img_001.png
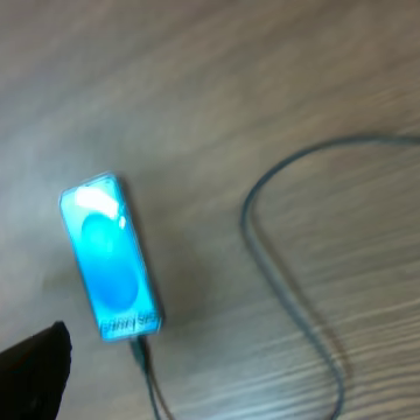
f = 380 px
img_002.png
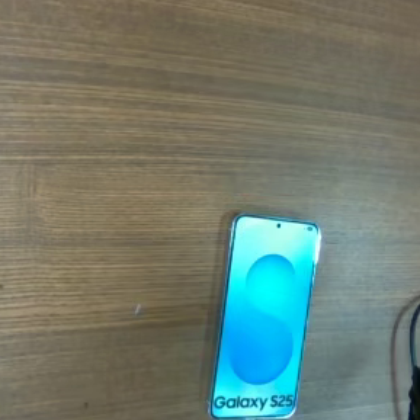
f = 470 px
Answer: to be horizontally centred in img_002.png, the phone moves left.
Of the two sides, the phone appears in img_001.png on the left.
